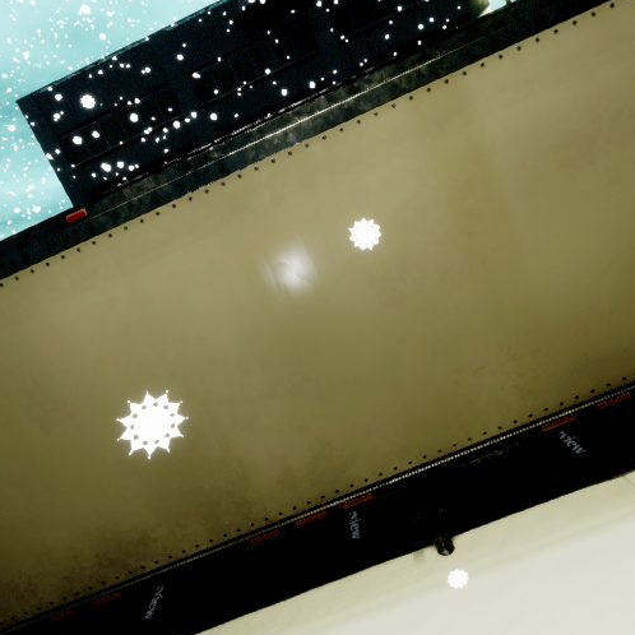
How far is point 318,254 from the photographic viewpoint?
2.76 m

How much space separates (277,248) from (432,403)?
160 centimetres

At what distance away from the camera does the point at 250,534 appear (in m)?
3.32

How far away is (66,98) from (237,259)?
25684 mm

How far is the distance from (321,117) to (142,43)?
80.5ft

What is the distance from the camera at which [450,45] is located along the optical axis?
2.45 meters

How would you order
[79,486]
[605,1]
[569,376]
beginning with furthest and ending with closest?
[79,486]
[569,376]
[605,1]

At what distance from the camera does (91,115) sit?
71.9ft

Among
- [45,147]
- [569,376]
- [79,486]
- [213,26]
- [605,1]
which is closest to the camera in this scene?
[605,1]

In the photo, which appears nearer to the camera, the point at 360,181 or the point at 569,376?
the point at 360,181

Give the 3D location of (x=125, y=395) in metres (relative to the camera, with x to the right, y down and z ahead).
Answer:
(-1.39, 0.56, 3.03)

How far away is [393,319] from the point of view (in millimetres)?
2870

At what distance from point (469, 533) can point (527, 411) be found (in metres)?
1.37

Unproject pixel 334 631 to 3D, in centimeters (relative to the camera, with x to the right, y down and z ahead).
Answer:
(15, 252, 344)

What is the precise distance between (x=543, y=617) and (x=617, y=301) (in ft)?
7.31

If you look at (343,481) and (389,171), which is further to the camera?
(343,481)

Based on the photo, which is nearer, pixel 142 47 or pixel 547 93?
pixel 547 93

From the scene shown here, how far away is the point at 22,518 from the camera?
3297mm

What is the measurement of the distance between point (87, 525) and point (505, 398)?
3.35m

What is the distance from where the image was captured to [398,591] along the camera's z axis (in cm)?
347

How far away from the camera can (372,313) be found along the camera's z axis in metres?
2.86

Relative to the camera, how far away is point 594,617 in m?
2.74

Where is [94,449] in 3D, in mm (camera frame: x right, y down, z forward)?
(-1656, 975, 3144)
